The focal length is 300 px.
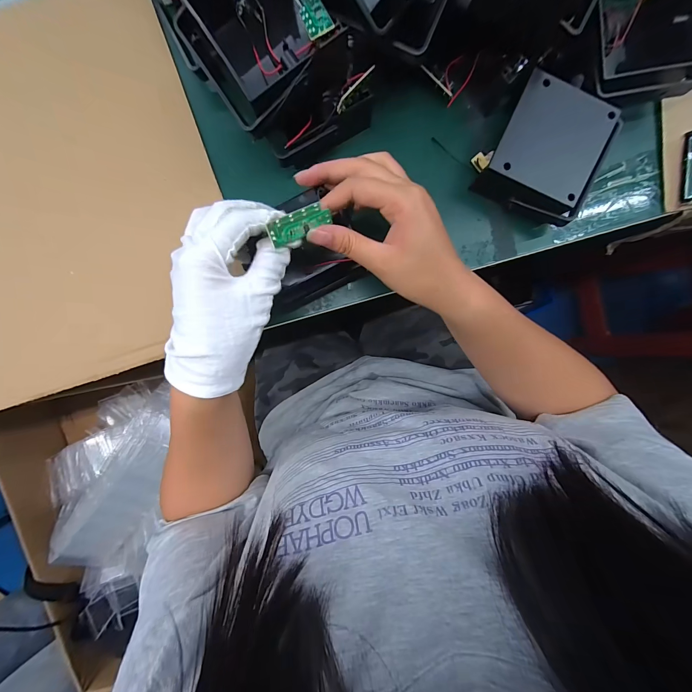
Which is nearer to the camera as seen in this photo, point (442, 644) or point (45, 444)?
point (442, 644)

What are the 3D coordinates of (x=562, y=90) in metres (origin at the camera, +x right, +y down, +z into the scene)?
(0.174, -0.205, 0.241)

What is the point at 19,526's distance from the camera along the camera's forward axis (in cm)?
56.6

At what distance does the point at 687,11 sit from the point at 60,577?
3.742 ft

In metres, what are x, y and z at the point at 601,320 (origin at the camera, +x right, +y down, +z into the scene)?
(0.757, -0.075, 0.889)

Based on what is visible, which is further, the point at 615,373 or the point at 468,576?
the point at 615,373

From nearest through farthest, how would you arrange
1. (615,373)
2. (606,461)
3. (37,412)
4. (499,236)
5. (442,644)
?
(442,644)
(606,461)
(499,236)
(37,412)
(615,373)

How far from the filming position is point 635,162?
0.286 meters

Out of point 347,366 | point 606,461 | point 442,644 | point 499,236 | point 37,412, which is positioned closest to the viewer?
point 442,644

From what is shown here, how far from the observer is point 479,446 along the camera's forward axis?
0.234 m

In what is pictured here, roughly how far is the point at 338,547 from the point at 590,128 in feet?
1.235

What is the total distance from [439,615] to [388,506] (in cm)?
6.2

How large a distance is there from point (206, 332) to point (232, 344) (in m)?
0.017

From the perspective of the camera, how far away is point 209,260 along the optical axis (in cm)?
18.5

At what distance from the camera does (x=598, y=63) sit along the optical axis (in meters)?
0.240

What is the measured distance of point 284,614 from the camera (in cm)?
16.8

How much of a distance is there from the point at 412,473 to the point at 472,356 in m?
0.131

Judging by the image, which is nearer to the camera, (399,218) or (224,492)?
(399,218)

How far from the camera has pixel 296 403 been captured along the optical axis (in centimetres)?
43.8

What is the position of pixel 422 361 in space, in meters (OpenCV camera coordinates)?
(0.111, 0.022, 0.432)

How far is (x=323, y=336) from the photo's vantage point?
1.529ft

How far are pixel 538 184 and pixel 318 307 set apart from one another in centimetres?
21.4

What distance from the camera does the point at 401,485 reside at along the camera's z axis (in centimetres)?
22.8
